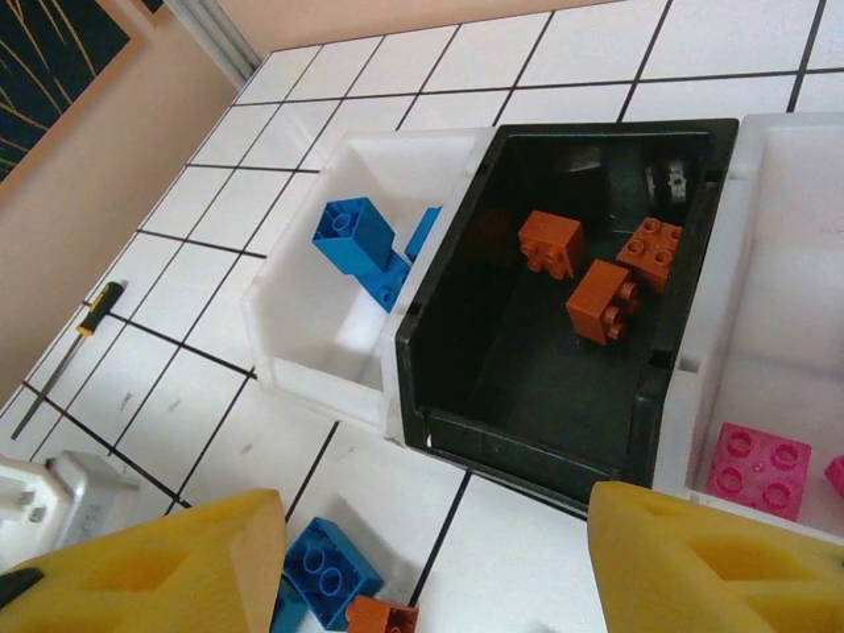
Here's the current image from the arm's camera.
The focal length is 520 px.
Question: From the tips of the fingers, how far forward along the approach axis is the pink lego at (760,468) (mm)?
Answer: It's 92 mm.

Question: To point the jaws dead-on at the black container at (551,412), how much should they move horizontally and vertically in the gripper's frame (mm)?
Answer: You'd move 67 mm to the right and 95 mm down.

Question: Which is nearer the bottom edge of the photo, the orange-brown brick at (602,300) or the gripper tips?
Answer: The gripper tips are closer to the bottom edge than the orange-brown brick at (602,300).

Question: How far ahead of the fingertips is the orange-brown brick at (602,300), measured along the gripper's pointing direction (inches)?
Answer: Roughly 6.8 in ahead of the tips.

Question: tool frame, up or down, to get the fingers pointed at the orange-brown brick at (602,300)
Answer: Move down.

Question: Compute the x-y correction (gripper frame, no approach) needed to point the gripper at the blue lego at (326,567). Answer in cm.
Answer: In gripper coordinates, pointing the fingers straight at the blue lego at (326,567) calls for a shift of 5.2 cm to the left and 16.4 cm down.

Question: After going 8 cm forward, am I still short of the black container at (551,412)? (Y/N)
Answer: Y

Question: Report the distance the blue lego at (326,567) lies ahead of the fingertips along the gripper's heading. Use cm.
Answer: About 11.8 cm, forward only.

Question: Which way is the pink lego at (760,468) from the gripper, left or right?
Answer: Right, no doubt.

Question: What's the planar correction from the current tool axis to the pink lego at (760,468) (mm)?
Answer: To line the gripper up with the pink lego at (760,468) in its own frame, it should move 134 mm to the right and 73 mm down.

